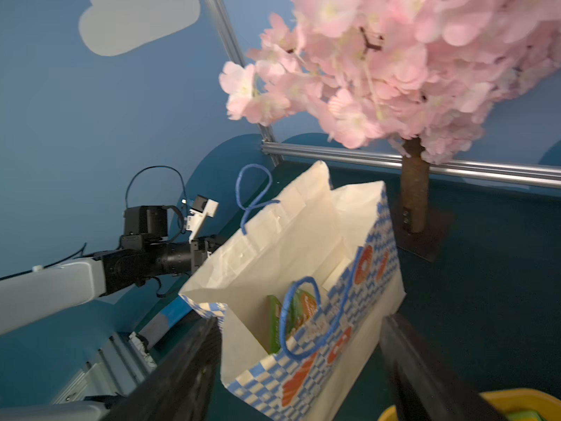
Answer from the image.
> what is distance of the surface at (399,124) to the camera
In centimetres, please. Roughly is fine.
The camera is 21 centimetres from the surface at (399,124).
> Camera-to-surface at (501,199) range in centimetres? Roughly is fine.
The depth is 53 centimetres.
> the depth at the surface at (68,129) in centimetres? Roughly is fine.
The surface at (68,129) sits about 55 centimetres away.
